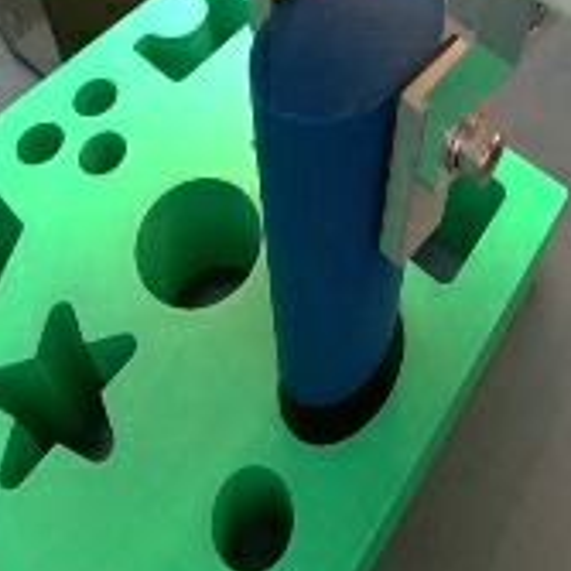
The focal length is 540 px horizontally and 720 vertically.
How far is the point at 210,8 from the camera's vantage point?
313 mm

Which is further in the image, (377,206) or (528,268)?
(528,268)

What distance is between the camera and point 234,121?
25.3cm

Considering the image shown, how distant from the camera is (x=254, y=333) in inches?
7.96

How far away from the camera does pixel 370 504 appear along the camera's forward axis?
172 millimetres

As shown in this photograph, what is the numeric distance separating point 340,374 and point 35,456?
0.119 m

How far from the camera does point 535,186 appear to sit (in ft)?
0.745

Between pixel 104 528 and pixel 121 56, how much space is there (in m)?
0.182

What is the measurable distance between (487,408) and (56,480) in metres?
0.175

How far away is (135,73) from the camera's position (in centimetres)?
27.1

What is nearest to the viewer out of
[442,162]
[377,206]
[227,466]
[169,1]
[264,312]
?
[442,162]

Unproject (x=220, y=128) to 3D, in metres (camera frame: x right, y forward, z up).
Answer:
(-0.030, 0.252, 0.055)

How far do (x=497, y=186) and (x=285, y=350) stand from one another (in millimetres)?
122

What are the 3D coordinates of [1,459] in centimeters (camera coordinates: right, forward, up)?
(-9.6, 18.6, -4.4)

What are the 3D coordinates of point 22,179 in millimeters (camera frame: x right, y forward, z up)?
(-117, 244, 36)

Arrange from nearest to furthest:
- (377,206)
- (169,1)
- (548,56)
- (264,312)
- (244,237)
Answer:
(377,206)
(264,312)
(244,237)
(169,1)
(548,56)

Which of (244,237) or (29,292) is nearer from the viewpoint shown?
(29,292)

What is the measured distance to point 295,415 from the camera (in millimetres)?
186

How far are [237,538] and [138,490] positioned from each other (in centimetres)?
4.6

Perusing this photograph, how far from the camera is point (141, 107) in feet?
0.853

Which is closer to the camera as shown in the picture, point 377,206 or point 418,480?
point 377,206

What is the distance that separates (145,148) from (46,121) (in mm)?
53

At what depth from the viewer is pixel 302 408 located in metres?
0.182
